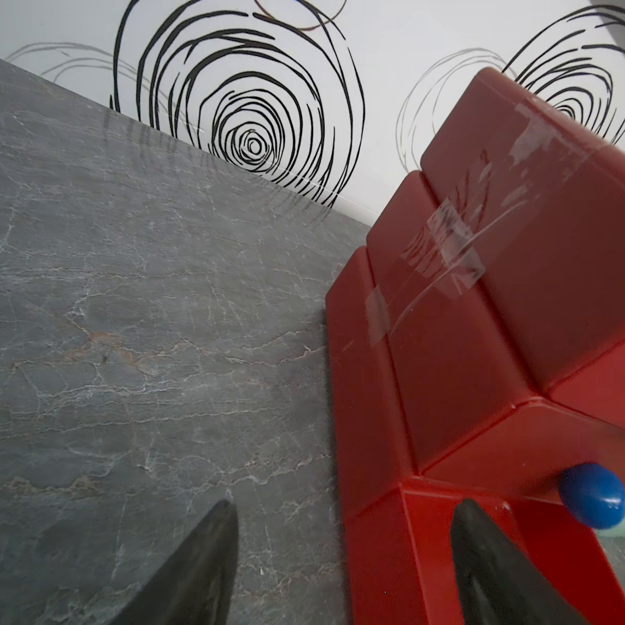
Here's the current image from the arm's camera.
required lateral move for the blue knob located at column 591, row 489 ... Right.
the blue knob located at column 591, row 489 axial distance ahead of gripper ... 59 millimeters.
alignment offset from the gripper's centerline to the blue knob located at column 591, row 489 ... Right 127 millimeters and down 67 millimeters.
